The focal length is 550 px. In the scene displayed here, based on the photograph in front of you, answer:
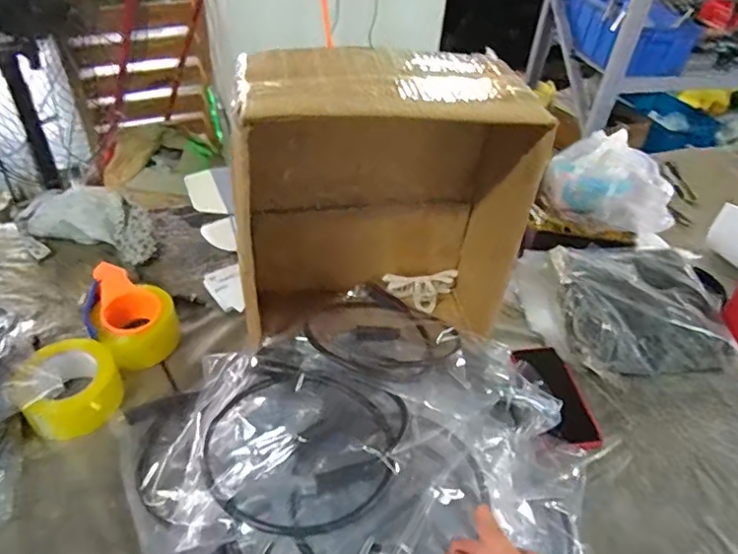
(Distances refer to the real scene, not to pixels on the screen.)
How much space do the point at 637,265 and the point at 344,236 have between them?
1.598 feet

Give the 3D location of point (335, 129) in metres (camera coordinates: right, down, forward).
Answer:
(-0.044, -0.193, 0.722)

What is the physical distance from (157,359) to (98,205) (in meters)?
0.366

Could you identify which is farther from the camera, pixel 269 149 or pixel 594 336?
pixel 594 336

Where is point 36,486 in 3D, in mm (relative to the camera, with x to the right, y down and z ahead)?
(-396, 250, 656)

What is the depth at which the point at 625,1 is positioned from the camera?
2.277 metres

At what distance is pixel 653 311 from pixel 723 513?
0.961 ft

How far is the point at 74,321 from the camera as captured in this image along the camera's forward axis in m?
0.858

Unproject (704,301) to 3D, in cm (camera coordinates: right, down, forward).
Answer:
(53.9, 3.9, 88.2)

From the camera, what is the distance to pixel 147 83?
2.166 m

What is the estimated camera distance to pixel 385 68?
1.999 ft

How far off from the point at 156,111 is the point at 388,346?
72.28 inches

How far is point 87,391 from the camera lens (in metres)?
0.703

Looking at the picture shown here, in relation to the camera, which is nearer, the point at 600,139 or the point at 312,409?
the point at 312,409

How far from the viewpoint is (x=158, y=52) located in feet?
6.852

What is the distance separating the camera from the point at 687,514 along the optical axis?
69.0 cm

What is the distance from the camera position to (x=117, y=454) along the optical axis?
0.681m

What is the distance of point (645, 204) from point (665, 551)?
592 mm

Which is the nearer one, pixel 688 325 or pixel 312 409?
pixel 312 409

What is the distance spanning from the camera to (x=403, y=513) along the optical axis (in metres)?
0.531

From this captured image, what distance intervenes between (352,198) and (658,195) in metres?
0.571

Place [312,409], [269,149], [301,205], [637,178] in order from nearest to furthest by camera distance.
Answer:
[312,409] → [269,149] → [301,205] → [637,178]

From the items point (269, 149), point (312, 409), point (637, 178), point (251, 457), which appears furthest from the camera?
point (637, 178)
